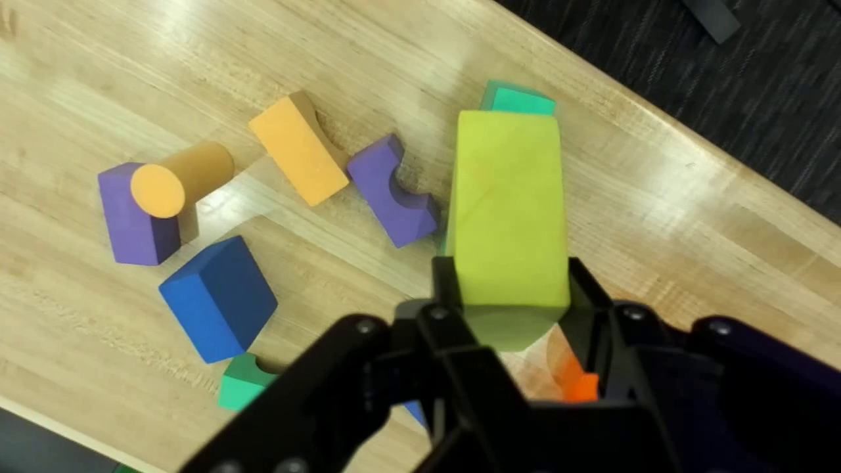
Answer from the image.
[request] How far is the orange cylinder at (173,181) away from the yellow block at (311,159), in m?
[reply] 0.092 m.
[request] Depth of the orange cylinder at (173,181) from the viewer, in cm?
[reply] 32.6 cm.
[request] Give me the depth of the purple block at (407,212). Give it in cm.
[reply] 36.0 cm.
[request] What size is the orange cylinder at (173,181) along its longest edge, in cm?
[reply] 8.0 cm.
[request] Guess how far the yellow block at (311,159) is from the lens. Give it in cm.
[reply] 35.1 cm.
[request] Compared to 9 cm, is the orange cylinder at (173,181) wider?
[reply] No.
